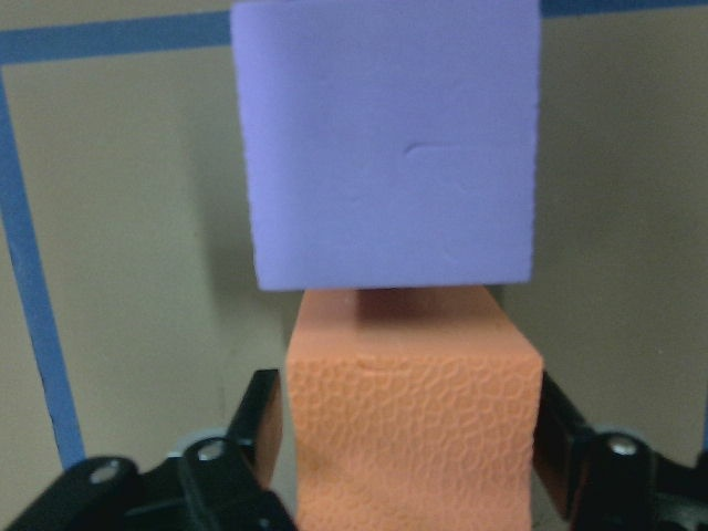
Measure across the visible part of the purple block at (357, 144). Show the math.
Physical size ≈ 5.7 cm
Endpoints: (245, 144), (534, 144)
Size in pixels = 534 - 245 = 289 px
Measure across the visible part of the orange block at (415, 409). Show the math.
Physical size ≈ 5.6 cm
Endpoints: (292, 409), (537, 409)
Size in pixels = 537 - 292 = 245 px
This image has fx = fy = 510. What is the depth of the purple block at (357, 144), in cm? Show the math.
Distance = focal length · physical size / size in pixels = 510 · 5.7 / 289 = 10.1 cm
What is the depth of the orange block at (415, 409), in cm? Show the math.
Distance = focal length · physical size / size in pixels = 510 · 5.6 / 245 = 11.7 cm
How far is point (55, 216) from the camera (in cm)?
16.8
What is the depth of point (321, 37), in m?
0.10
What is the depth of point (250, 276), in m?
0.17
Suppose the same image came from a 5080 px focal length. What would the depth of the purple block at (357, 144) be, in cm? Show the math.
Distance = focal length · physical size / size in pixels = 5080 · 5.7 / 289 = 100.2 cm
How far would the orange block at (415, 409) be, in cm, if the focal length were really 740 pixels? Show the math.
Distance = focal length · physical size / size in pixels = 740 · 5.6 / 245 = 16.9 cm
